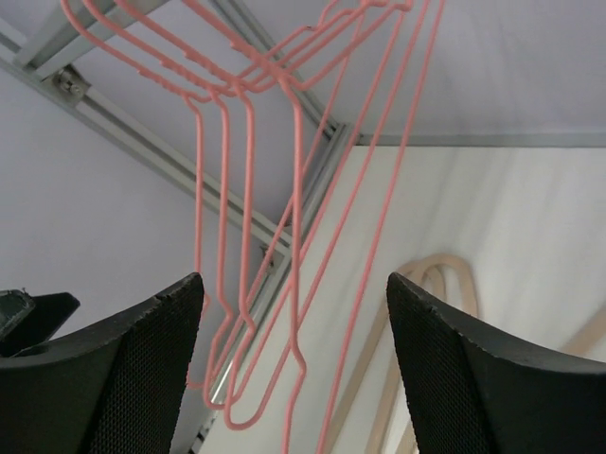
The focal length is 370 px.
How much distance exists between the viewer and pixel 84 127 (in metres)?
0.468

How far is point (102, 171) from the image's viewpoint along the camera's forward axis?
49.3 centimetres

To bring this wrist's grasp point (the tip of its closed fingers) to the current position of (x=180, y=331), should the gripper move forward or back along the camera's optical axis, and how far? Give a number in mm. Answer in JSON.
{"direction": "back", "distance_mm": 30}

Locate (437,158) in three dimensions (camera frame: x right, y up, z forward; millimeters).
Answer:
(230, 122, 629)

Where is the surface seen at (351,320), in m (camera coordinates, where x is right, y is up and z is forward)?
(0.074, -0.136, 0.559)

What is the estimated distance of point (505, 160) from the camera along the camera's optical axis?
1.817 ft

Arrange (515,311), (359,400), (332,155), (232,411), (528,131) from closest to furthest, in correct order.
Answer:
1. (515,311)
2. (359,400)
3. (528,131)
4. (232,411)
5. (332,155)

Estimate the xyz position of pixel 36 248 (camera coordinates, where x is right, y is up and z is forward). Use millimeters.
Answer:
(-333, -23, 459)

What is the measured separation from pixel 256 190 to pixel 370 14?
1.150 feet

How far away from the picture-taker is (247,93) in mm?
660

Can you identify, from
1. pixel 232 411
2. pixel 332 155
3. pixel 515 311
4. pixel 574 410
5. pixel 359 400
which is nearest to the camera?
pixel 574 410

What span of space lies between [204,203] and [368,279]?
0.288 meters

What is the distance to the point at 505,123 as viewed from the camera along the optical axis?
1.856 ft

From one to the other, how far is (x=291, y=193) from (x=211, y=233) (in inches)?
8.41

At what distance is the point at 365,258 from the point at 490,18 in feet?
1.209

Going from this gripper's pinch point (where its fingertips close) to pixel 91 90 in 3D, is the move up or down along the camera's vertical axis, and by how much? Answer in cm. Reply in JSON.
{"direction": "up", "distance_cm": 18.7}

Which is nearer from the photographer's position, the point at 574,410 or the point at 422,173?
the point at 574,410

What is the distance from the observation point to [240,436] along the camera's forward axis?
0.586m

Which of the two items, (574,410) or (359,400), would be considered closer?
(574,410)

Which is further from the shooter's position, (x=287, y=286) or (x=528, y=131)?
(x=287, y=286)

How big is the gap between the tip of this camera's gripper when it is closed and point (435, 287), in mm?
416

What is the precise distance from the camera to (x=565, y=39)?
413 millimetres

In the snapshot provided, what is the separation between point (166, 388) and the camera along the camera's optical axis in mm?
107

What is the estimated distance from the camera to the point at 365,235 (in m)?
0.640

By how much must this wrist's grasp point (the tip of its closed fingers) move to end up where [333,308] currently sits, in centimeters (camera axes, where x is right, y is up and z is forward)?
(5.4, -10.8, 45.3)

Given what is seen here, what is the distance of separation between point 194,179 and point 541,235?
480mm

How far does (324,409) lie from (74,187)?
17.84 inches
